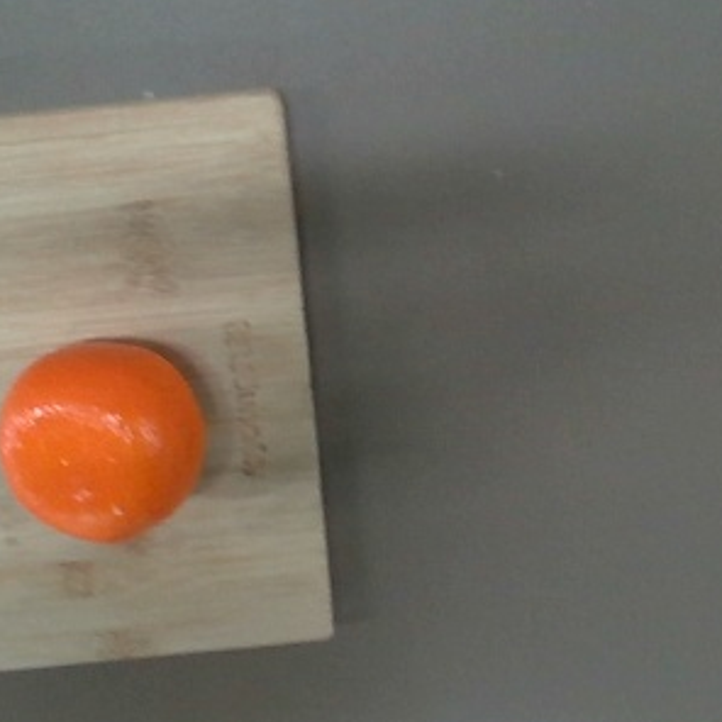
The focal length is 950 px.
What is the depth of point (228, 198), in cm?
34.9
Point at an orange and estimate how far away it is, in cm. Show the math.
Position in the image: (103, 432)
Edge pixels: (102, 342), (102, 540)
Size in pixels = 540 - 342 = 198 px
Actual size ≈ 7.1 cm
Depth = focal length * actual size / size in pixels = 950 * 7.1 / 198 = 34.1 cm
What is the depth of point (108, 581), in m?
0.41
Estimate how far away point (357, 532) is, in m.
0.42
